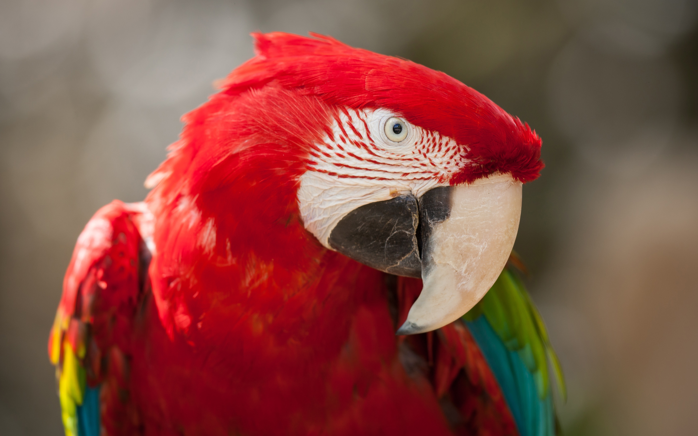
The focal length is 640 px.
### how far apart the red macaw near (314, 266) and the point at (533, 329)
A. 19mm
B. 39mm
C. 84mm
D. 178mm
D

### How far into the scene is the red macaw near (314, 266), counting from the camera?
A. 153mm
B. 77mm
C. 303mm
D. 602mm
C

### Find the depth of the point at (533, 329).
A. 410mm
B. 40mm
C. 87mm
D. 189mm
A

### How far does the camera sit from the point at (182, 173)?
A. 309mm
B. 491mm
A

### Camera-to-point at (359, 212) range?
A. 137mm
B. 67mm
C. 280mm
C

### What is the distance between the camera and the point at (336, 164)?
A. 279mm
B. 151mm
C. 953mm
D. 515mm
A

